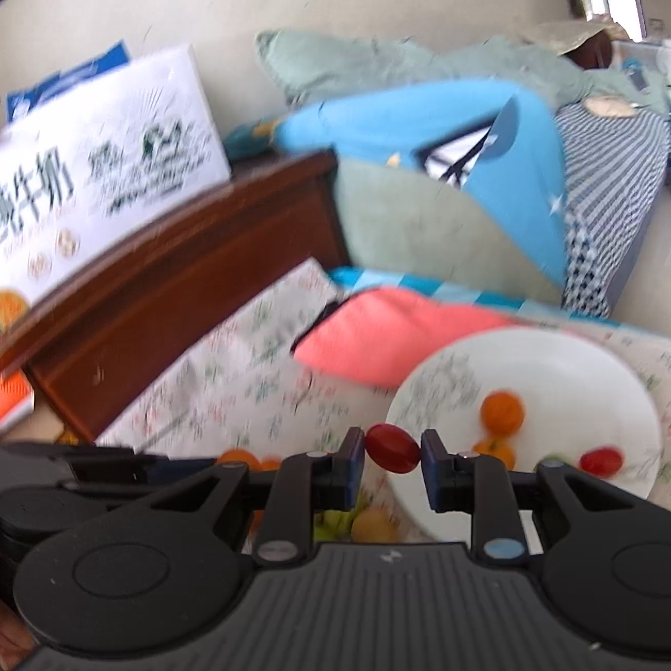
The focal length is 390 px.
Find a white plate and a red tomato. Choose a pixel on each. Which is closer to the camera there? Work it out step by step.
White plate: at (582, 399), depth ≈ 27.4 cm
Red tomato: at (388, 443), depth ≈ 13.4 cm
Comparison: 13.4 < 27.4
Closer: red tomato
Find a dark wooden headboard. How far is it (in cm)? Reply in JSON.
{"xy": [101, 338], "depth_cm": 32.5}
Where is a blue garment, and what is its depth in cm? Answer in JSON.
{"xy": [517, 175], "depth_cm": 33.6}
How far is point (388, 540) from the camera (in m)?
0.22
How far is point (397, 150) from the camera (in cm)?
40.3
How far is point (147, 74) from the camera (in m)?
0.30
